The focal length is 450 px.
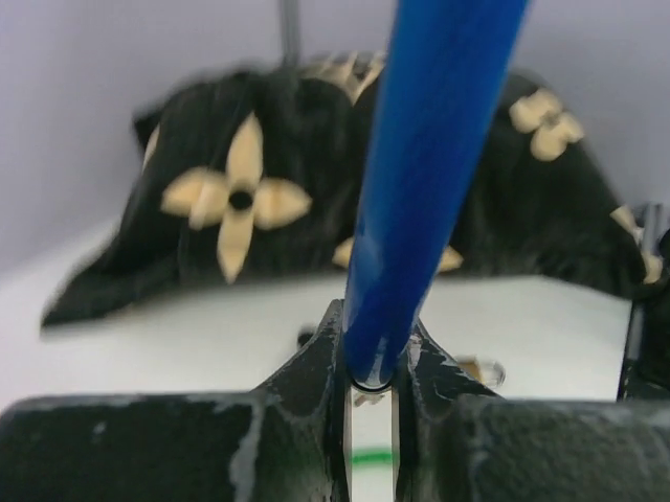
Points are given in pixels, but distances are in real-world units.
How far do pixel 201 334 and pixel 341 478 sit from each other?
1.519 feet

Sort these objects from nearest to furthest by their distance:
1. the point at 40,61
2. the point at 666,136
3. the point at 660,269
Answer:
1. the point at 660,269
2. the point at 40,61
3. the point at 666,136

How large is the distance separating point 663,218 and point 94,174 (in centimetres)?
88.2

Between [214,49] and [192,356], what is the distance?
22.23 inches

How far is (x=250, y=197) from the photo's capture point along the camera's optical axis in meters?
0.514

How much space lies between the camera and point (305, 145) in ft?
1.707

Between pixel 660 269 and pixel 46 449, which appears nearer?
pixel 46 449

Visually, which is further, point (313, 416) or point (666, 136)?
point (666, 136)

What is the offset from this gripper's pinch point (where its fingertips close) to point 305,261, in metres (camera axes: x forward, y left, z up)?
(0.406, 0.048, 0.006)

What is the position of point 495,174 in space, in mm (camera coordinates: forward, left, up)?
(523, -192, 92)

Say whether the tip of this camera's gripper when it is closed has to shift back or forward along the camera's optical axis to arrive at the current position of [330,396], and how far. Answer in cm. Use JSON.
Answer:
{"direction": "back", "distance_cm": 7.1}

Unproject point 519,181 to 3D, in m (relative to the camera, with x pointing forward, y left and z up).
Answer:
(0.523, -0.222, 0.084)

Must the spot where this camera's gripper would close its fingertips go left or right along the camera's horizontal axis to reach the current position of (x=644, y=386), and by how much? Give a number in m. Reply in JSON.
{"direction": "right", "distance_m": 0.304}

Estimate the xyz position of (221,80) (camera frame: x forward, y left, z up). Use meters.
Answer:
(0.594, 0.143, 0.219)

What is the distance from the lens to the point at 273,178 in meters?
0.517

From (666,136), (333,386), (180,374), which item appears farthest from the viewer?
(666,136)

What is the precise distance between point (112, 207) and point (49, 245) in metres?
0.107

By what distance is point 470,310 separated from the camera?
531mm

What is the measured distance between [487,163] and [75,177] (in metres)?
0.571

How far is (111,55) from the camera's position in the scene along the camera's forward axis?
671 millimetres

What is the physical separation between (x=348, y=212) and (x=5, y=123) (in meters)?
0.431

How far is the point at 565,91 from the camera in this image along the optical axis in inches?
27.86

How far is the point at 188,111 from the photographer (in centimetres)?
58.0

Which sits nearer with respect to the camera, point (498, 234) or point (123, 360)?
point (123, 360)

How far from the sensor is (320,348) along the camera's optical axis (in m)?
0.102

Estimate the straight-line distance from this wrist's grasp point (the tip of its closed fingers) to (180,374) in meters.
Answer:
0.388

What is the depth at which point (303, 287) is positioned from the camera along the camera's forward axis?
0.575 m
